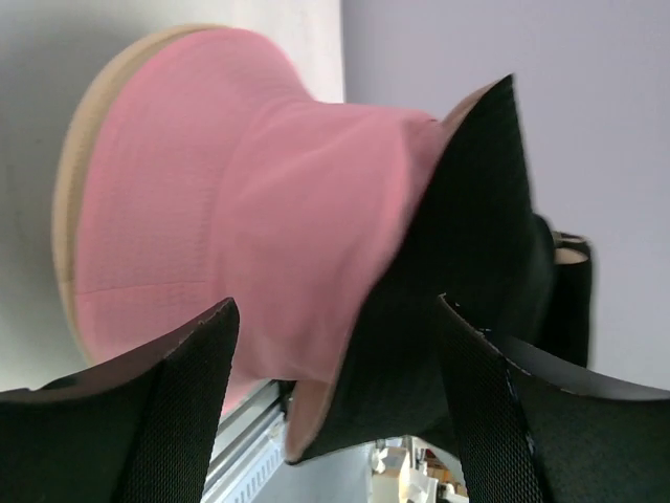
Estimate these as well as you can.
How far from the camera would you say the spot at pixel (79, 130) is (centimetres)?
19.0
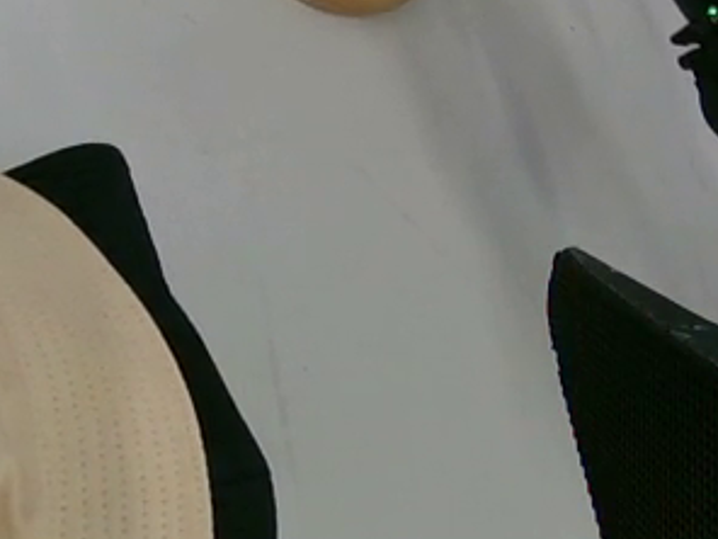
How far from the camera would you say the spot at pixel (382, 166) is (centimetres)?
62.7
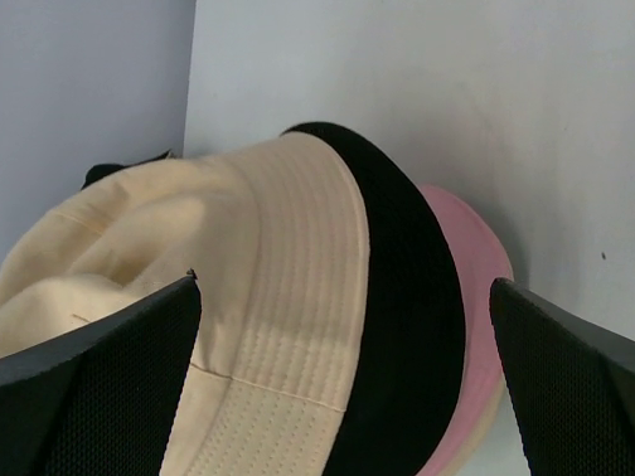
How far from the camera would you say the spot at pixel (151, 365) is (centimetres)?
11.6
